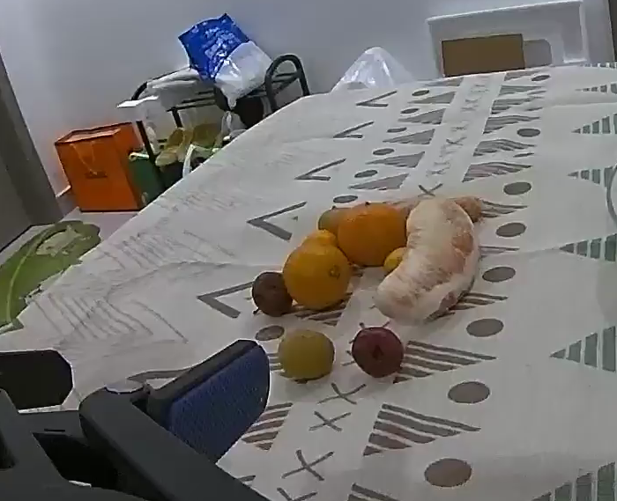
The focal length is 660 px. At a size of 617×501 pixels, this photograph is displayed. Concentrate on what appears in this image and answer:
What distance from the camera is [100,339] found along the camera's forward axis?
16.51 inches

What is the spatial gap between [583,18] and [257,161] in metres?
1.366

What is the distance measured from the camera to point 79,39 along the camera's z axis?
2486 millimetres

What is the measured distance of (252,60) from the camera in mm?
2043

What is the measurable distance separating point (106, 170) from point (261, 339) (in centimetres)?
237.2

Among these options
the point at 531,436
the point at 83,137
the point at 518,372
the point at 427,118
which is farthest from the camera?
the point at 83,137

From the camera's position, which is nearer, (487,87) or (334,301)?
(334,301)

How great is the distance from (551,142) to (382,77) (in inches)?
54.15

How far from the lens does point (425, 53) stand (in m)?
1.884

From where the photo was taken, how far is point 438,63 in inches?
71.89

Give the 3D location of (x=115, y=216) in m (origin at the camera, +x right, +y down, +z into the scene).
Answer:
(-0.802, -0.126, 2.639)

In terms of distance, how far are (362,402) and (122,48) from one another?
7.843ft

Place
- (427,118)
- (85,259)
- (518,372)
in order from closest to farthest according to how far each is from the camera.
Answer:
1. (518,372)
2. (85,259)
3. (427,118)

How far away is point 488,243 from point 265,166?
0.268m

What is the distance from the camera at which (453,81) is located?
658 millimetres

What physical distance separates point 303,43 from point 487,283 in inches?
72.47

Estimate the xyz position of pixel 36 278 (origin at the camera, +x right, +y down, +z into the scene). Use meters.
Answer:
(-1.053, 0.123, 2.375)

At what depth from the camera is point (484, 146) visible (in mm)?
488

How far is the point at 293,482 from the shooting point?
10.70 inches

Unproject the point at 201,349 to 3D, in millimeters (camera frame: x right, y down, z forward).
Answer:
(-64, 58, 383)

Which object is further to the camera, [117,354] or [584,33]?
[584,33]

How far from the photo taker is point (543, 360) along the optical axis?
28.4cm

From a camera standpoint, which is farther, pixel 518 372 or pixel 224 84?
pixel 224 84
